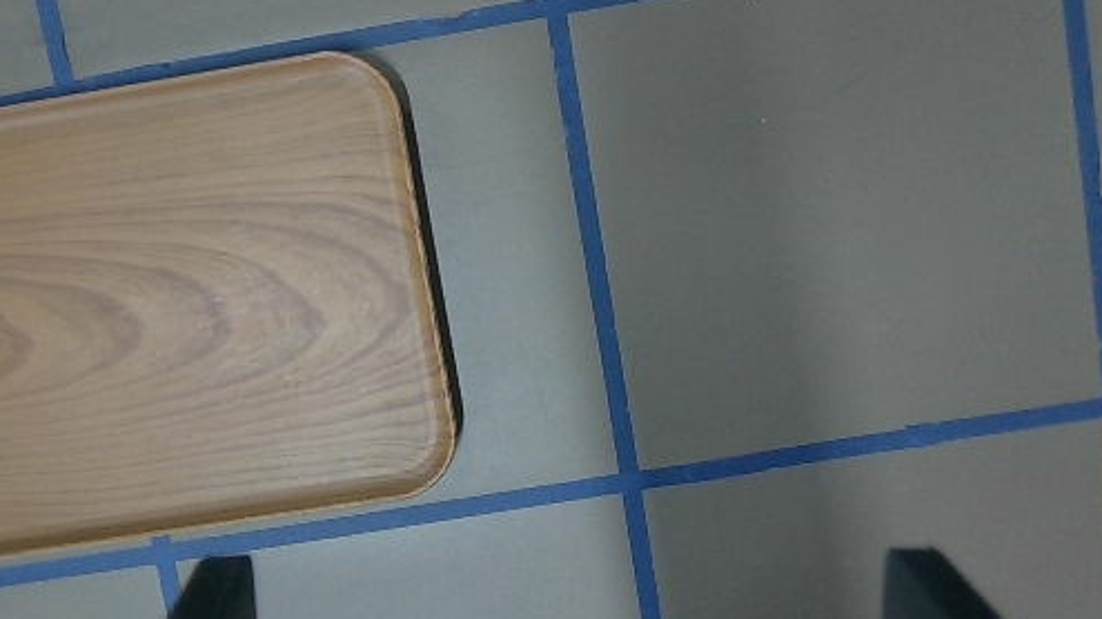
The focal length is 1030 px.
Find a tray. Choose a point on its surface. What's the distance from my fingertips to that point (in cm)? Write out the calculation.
Where the fingertips would meet: pixel (562, 577), depth ≈ 16.0 cm
Tray: pixel (128, 310), depth ≈ 51.3 cm
Forward = object depth - fingertip depth = 51.3 - 16.0 = 35.3 cm
Right of the fingertips ≈ -19.0 cm
Down from the fingertips ≈ -0.5 cm
Distance = √(forward² + right² + down²) = √(35.3² + (-19.0)² + (-0.5)²) = 40.1 cm
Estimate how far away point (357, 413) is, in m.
0.514
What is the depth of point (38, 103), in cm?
50.4
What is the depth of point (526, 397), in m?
0.514
